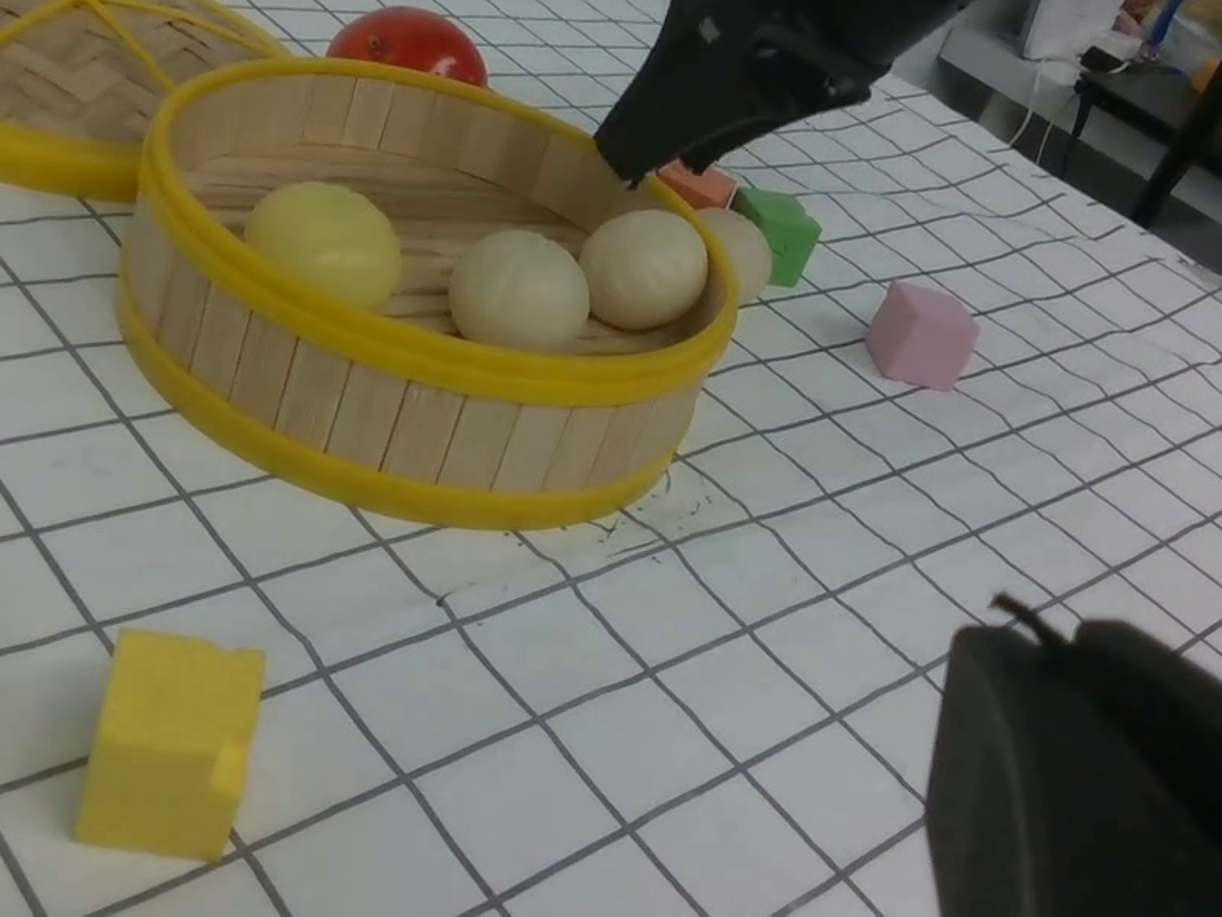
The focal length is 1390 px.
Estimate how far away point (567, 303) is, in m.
0.485
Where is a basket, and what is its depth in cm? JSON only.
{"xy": [380, 348], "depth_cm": 41.5}
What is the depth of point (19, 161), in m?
0.532
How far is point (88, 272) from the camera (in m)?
0.504
